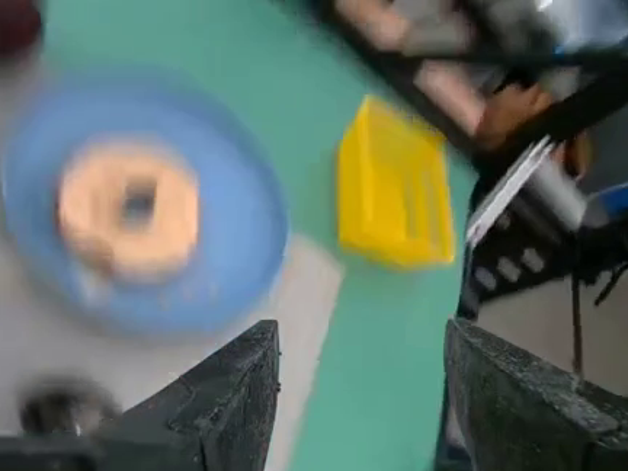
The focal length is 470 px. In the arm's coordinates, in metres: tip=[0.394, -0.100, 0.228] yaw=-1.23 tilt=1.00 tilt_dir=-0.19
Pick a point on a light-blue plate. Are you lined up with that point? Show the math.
Light-blue plate: pixel (89, 109)
Spot straight below the gripper: (95, 437)
Gap right in the picture: about -0.052 m
Gap up in the picture: about 0.209 m
Picture right, in the arm's axes = (cos(yaw), sin(yaw)) = (cos(-1.23), sin(-1.23)) = (0.334, -0.942)
Picture up, in the arm's axes = (-sin(yaw), cos(yaw)) = (0.942, 0.334)
Move = gap right * picture right + gap up * picture up = -0.052 * (0.334, -0.942) + 0.209 * (0.942, 0.334) = (0.180, 0.119) m
Target = tip + move = (0.394, -0.100) + (0.180, 0.119) = (0.574, 0.019) m
Distance to move = sqrt(0.180^2 + 0.119^2) = 0.216 m
Lined up (within 0.02 m)? 0.216 >= 0.02, so no
